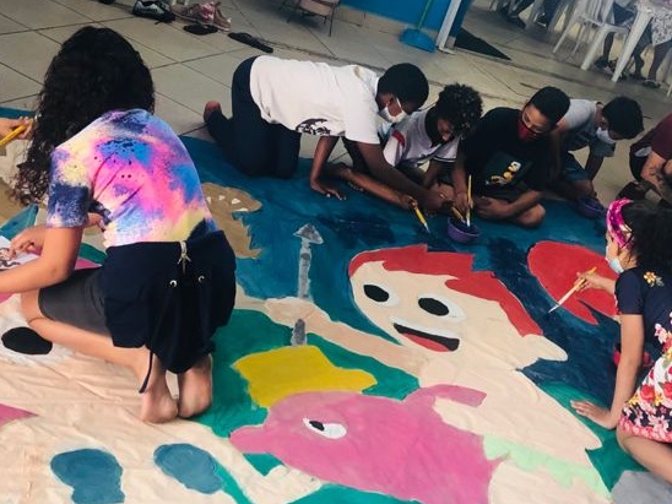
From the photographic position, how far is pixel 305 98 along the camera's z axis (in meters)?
3.26

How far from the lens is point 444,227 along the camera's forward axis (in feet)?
11.7

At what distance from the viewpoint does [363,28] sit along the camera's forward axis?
6.70m

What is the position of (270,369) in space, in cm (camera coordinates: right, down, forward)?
(-18, 32, 234)

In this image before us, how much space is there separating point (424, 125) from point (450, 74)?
9.82 ft

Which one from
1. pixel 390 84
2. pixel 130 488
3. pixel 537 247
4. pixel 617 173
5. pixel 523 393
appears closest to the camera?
pixel 130 488

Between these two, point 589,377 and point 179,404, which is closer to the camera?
point 179,404

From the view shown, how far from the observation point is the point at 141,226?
6.22 ft

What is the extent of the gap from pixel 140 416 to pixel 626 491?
1354mm

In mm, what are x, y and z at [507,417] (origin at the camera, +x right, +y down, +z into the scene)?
(511, 493, 2499)

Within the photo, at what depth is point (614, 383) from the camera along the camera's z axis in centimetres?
290

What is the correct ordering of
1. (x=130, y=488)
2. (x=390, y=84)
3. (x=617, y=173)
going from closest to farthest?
(x=130, y=488), (x=390, y=84), (x=617, y=173)

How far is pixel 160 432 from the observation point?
6.60ft

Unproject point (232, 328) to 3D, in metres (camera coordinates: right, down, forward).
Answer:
(-0.30, 0.22, 2.47)

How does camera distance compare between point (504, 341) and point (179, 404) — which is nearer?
point (179, 404)

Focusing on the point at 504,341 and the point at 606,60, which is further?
the point at 606,60

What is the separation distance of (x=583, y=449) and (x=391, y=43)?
15.3 ft

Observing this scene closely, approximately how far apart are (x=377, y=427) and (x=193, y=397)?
1.66 feet

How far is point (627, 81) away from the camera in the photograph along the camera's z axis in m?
8.54

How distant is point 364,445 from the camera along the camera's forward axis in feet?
7.15

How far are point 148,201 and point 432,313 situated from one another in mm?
1311

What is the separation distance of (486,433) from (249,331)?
29.2 inches

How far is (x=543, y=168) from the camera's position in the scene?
395cm
